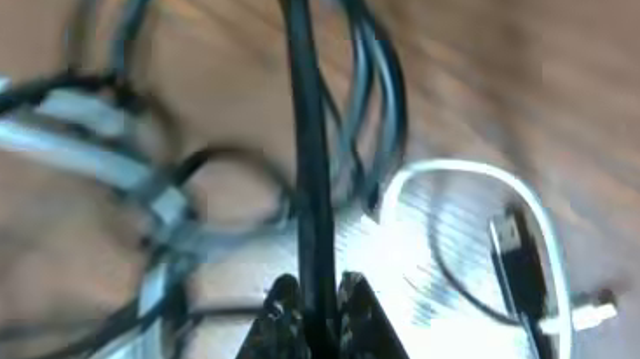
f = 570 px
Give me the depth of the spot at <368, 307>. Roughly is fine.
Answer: about 8 cm
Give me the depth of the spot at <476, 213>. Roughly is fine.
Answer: about 25 cm
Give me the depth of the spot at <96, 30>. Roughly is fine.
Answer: about 35 cm
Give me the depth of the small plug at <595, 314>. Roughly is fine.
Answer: about 23 cm
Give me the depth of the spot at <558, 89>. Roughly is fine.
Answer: about 23 cm
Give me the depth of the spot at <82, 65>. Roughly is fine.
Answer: about 36 cm
